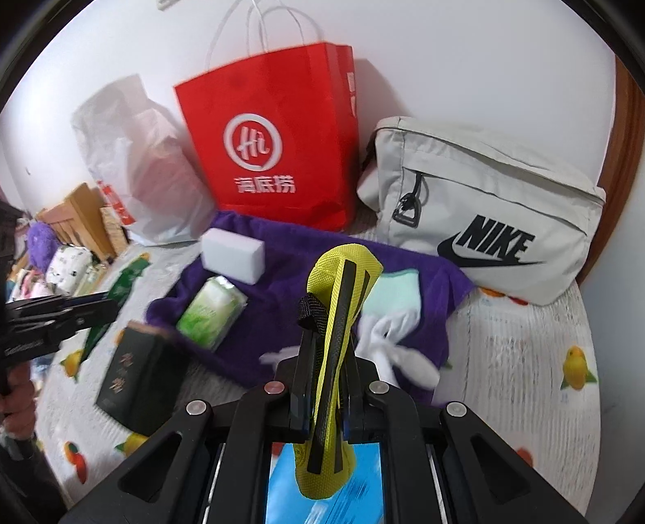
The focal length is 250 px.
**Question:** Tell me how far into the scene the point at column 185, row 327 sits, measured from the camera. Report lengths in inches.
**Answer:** 9.9 inches.

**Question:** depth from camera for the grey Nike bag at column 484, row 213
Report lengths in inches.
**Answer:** About 9.0 inches from the camera.

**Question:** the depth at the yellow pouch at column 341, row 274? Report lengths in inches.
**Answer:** Roughly 3.9 inches from the viewpoint.

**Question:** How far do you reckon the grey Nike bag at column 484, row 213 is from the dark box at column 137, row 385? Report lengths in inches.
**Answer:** I get 15.9 inches.

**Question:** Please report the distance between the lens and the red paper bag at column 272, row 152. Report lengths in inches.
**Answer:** The red paper bag at column 272, row 152 sits about 11.8 inches away.

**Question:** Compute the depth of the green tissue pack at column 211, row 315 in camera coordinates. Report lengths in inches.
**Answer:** The camera is 10.3 inches from the green tissue pack at column 211, row 315.

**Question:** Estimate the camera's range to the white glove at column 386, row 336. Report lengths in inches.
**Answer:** That's 8.8 inches.

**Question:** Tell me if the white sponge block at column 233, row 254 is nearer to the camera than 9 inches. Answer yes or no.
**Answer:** no

